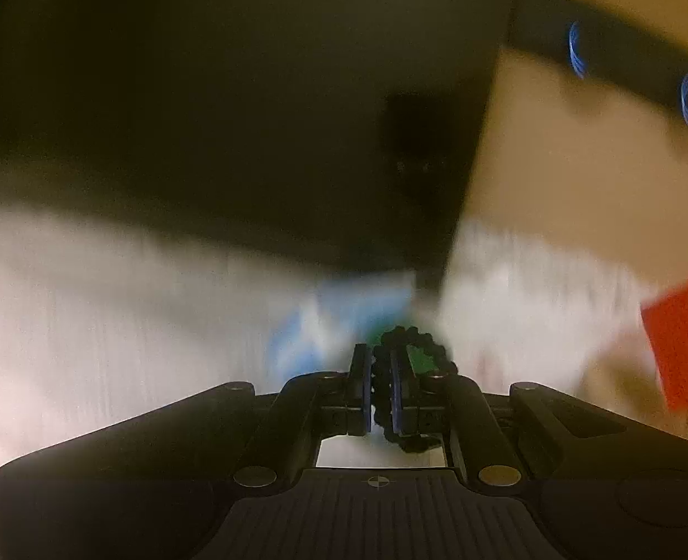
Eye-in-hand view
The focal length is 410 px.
Q: Could you figure out which of the surface at <170, 430> and the surface at <337, 235> is farther away?
A: the surface at <337, 235>
Q: Give the 3D distance separating the surface at <337, 235> and the surface at <647, 117>.
A: about 37.6cm
Q: What's the camera's distance to the surface at <75, 233>?
A: about 37.2cm
Q: For this image, determine the depth of the surface at <231, 186>.
A: about 31.9cm
Q: What distance is the surface at <328, 202> from the camera at?
A: about 31.5cm
